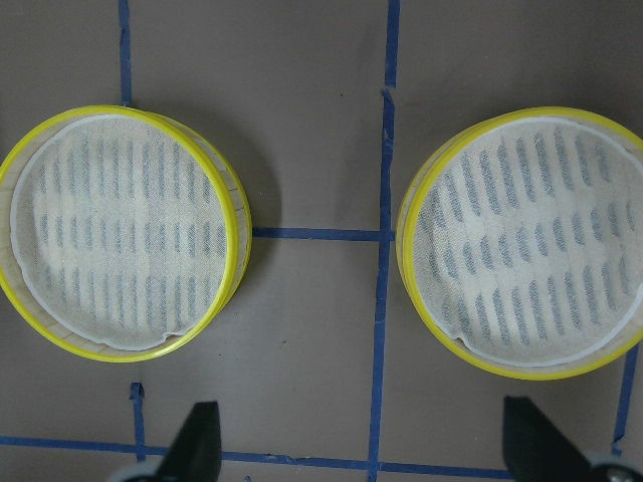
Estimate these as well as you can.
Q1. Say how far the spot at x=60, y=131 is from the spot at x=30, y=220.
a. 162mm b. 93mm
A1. b

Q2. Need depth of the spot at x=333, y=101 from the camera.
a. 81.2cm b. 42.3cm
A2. b

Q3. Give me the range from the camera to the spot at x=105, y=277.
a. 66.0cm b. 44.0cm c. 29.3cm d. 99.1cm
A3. b

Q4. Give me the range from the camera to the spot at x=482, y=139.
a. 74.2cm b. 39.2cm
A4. b

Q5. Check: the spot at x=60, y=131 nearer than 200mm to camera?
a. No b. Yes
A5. a

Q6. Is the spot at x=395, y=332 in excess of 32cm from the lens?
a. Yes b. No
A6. a

